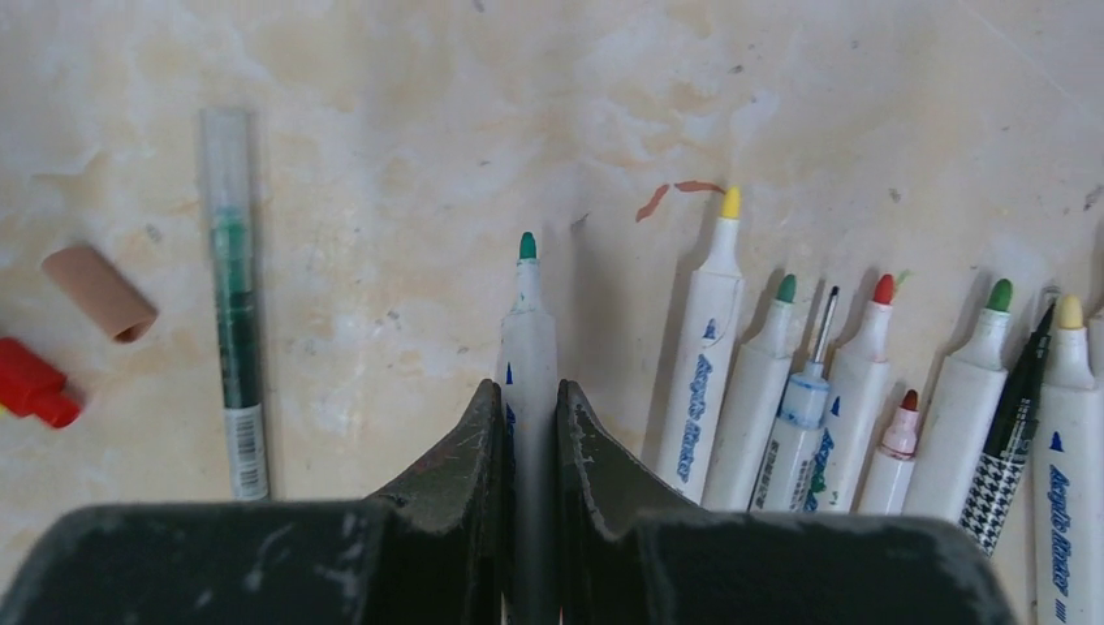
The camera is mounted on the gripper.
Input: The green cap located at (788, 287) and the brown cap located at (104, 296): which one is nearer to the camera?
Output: The green cap.
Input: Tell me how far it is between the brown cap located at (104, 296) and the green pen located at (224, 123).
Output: ~63 mm
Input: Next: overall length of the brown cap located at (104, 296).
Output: around 32 mm
